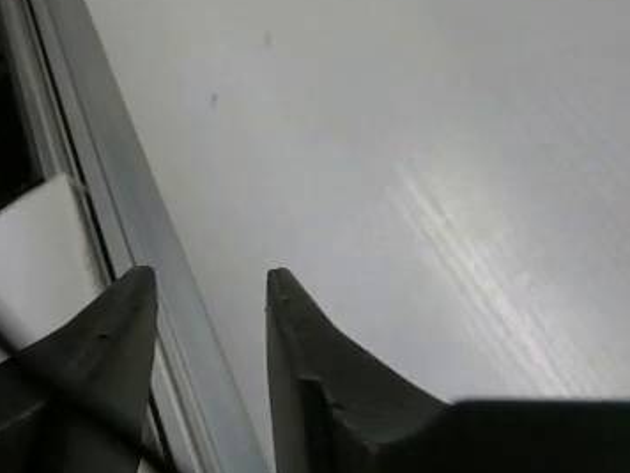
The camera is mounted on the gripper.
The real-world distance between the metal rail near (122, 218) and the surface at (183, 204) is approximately 34 mm.
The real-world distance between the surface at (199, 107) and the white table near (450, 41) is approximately 125 mm.
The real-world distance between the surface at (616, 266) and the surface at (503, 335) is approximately 45 mm.
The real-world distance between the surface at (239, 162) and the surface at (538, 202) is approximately 131 mm.
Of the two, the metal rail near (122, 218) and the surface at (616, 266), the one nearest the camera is the surface at (616, 266).
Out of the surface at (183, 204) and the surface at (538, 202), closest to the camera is the surface at (538, 202).
